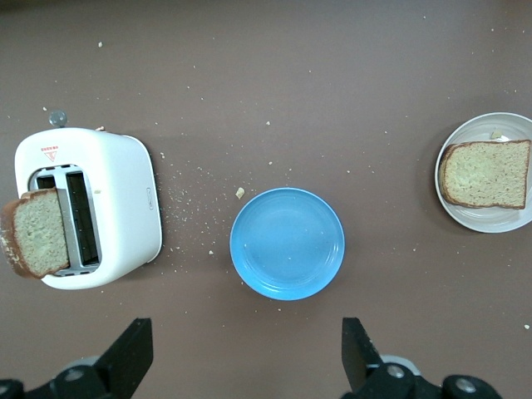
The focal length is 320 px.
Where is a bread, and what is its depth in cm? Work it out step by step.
Position in the image: (32, 232)
Opposite edges: (25, 193), (38, 278)
Apparent span = √((38 - 25)² + (278 - 193)²) = 86 px
Physical span ≈ 10.4 cm
Depth = focal length × physical span / apparent span = 320 × 10.4 / 86 = 38.7 cm
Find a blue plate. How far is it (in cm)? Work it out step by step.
Position in the image: (287, 244)
Opposite edges: (230, 243), (344, 243)
Apparent span = 344 - 230 = 114 px
Physical span ≈ 19.6 cm
Depth = focal length × physical span / apparent span = 320 × 19.6 / 114 = 55.0 cm
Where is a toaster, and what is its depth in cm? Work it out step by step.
Position in the image: (100, 170)
Opposite edges: (74, 128), (105, 283)
Apparent span = √((105 - 74)² + (283 - 128)²) = 158 px
Physical span ≈ 21.1 cm
Depth = focal length × physical span / apparent span = 320 × 21.1 / 158 = 42.7 cm
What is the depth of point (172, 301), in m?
0.601
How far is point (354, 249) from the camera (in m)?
0.572
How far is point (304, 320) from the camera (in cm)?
58.9
